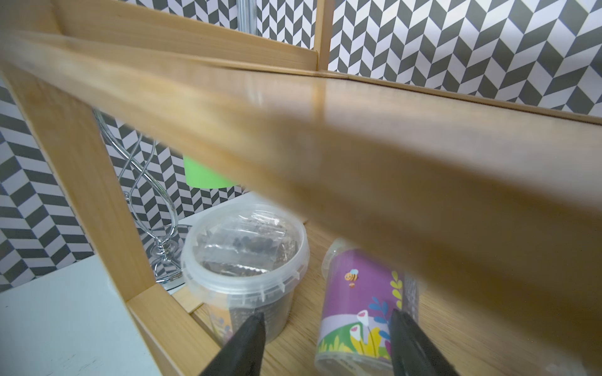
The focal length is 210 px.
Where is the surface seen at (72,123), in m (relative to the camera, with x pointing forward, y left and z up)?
(0.103, 0.121, 0.034)

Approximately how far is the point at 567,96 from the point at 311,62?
0.378 metres

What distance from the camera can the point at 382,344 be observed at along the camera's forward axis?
0.093 meters

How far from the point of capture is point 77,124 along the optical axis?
0.105 meters

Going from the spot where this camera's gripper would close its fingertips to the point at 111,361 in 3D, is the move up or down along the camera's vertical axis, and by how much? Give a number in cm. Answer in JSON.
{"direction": "down", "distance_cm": 13.9}

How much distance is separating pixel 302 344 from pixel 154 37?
19.3cm

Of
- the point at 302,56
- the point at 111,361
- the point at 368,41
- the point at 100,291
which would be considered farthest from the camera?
the point at 368,41

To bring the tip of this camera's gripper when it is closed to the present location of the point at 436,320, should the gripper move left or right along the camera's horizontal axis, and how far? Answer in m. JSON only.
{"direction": "right", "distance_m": 0.091}

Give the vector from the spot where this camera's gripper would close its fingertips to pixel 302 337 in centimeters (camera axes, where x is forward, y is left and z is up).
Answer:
(5.0, 1.2, -4.0)

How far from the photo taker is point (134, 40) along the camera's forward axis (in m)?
0.108

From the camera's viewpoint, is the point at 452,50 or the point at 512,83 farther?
the point at 452,50

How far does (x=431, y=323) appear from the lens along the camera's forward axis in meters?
0.161

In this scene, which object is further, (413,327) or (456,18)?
(456,18)

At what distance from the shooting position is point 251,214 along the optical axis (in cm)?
14.2

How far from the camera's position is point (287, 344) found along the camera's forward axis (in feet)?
0.463

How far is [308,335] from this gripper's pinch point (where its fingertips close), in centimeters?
6.6

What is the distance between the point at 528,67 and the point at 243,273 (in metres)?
0.478

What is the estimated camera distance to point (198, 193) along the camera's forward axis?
57.7cm

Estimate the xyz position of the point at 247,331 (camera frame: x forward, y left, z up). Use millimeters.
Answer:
(74, 25, -44)

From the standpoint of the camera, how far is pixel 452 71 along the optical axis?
1.264 ft

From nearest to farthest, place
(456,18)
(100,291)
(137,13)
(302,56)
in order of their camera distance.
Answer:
(137,13)
(302,56)
(100,291)
(456,18)

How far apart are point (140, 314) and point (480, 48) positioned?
540mm

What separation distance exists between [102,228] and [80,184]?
0.090ft

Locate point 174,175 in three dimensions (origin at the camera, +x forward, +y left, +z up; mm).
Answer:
(520, 355, 49)

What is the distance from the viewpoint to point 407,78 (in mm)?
435

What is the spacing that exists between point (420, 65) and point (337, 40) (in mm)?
218

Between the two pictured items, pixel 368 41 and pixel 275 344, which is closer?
pixel 275 344
